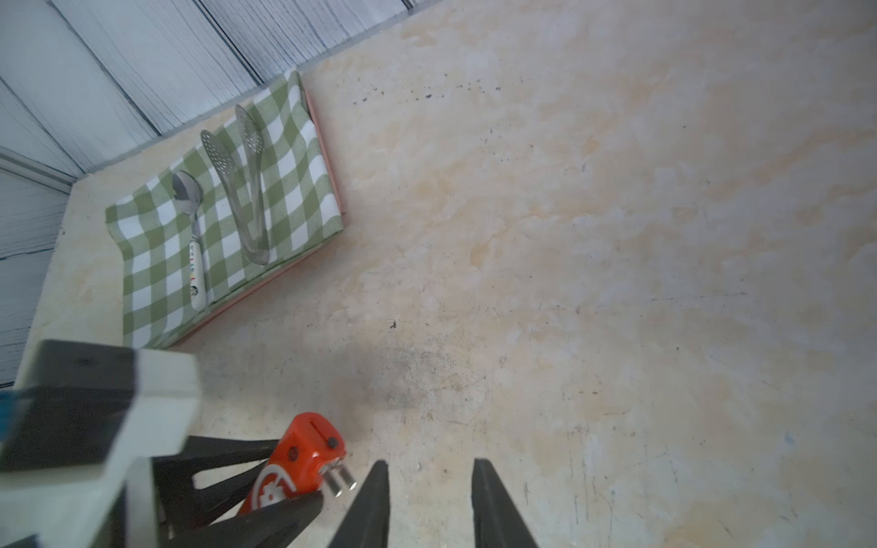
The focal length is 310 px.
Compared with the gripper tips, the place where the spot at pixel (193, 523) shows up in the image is lower.
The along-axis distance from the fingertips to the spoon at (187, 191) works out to 31.5 centimeters.
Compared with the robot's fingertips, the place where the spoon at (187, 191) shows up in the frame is higher.
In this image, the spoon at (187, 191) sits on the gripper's left.
